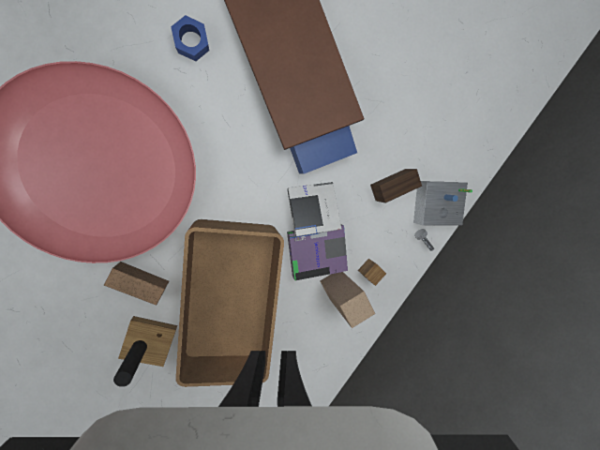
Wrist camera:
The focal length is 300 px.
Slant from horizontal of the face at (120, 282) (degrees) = 0
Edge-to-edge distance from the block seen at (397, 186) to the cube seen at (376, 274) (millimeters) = 92
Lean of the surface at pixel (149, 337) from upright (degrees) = 89
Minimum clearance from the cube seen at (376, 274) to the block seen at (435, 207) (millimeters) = 92
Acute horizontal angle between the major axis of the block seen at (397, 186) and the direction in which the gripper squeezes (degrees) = 22
